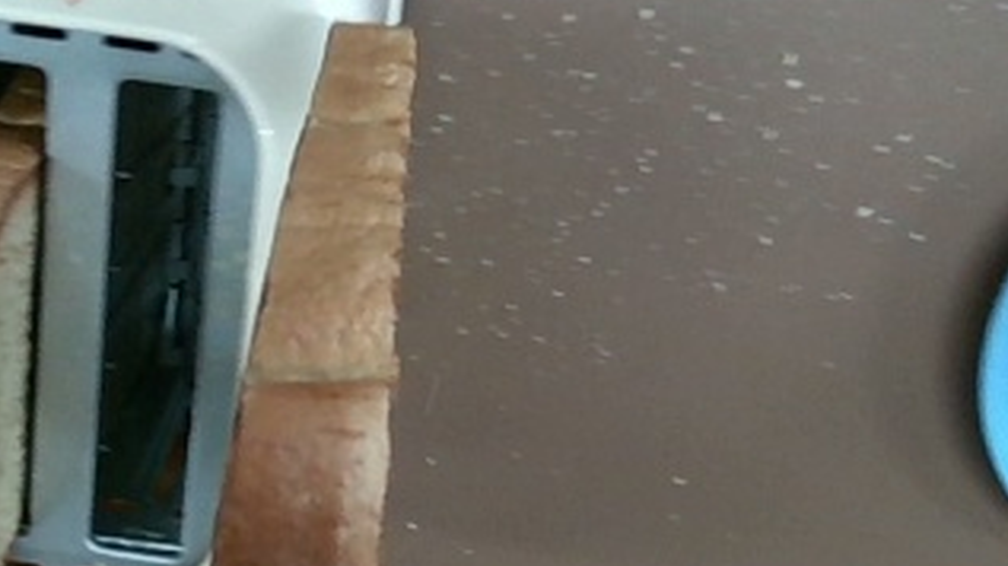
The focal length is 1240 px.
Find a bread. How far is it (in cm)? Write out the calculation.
Position in the image: (303, 491)
Endpoints: (250, 367), (393, 381)
Size in the image = sqrt((393 - 250)^2 + (381 - 367)^2) = 144 px
Actual size: about 1.6 cm
Distance from the camera = focal length * actual size / size in the image = 1240 * 1.6 / 144 = 13.8 cm
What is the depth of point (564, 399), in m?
0.481
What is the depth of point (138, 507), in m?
0.329
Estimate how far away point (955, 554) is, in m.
0.493
